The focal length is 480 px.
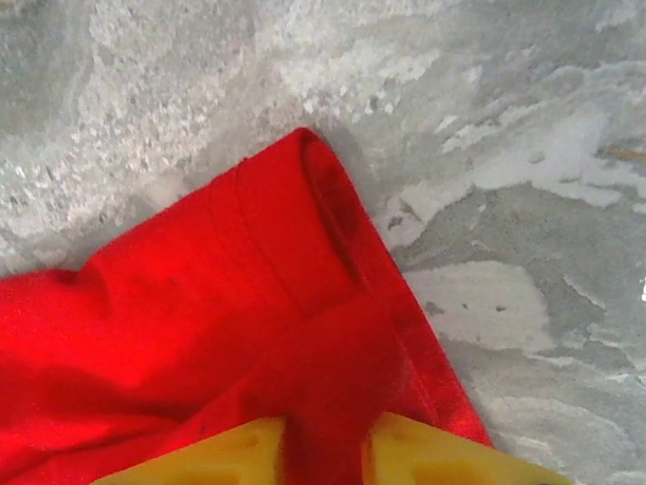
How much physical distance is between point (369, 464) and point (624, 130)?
0.220 feet

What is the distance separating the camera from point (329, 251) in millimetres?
88

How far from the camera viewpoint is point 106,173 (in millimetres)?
115

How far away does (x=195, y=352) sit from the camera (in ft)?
0.359

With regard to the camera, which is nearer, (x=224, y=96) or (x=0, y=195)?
(x=224, y=96)

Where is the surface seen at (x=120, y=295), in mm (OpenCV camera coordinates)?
(-47, 12, 109)

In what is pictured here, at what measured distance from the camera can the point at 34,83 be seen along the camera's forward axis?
0.367ft

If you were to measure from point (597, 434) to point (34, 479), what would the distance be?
0.517 ft

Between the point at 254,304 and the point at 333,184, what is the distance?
0.029 meters

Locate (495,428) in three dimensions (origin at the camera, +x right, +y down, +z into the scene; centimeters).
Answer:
(3.8, 4.1, 10.4)

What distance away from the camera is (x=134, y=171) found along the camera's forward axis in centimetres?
11.2

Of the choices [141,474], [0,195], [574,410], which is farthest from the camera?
[0,195]

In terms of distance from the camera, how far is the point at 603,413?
0.307ft

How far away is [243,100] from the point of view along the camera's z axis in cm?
9.5

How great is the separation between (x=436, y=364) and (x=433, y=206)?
0.034 meters

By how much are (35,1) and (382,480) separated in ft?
0.385

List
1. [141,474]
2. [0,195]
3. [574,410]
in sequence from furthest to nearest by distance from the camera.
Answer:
[0,195] → [574,410] → [141,474]

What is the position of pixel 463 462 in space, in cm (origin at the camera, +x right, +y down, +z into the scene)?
(2.1, 3.3, 7.0)

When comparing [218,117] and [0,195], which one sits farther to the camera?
[0,195]

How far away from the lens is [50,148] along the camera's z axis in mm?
118

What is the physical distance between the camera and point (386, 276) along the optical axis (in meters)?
0.095

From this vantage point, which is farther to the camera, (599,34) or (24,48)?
(24,48)

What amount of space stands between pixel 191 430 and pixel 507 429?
2.79 inches
